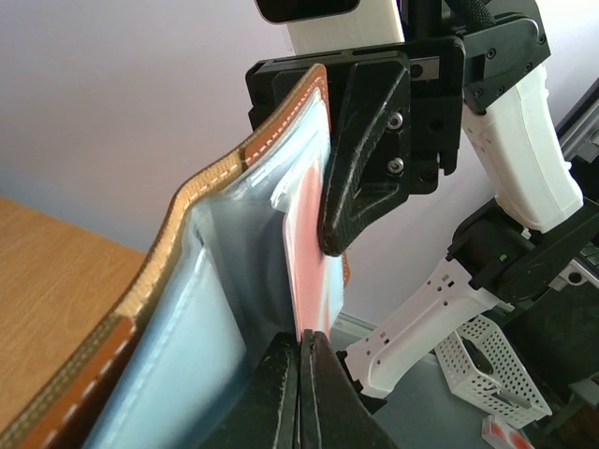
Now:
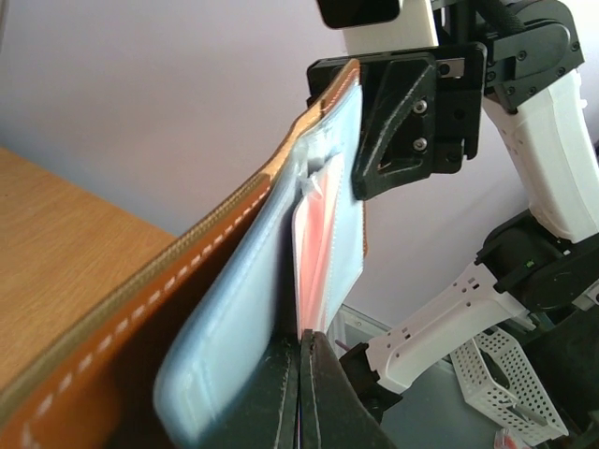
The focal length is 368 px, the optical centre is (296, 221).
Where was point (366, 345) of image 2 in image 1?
[345, 353]
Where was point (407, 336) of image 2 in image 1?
[386, 341]
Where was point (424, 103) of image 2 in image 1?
moved
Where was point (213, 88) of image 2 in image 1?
[167, 94]
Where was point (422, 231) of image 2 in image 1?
[395, 226]
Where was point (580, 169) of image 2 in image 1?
[543, 158]
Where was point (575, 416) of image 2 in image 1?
[556, 390]
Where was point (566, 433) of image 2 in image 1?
[550, 413]
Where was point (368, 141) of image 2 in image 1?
moved
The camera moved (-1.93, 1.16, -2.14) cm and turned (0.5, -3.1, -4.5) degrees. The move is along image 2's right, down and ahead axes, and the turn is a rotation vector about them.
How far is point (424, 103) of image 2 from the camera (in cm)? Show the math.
Match in image 1: it moved, so can't triangulate
Estimated depth ≈ 17.9 cm
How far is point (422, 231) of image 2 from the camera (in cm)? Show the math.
Match in image 1: (395, 226)
Lens distortion: small
With the camera's turn undone = (395, 226) rotated by (-0.5, 3.1, 4.5) degrees = (416, 238)
Parallax in y = 238 - 231 = 7 px, too small to triangulate
Estimated depth ≈ 74.0 cm
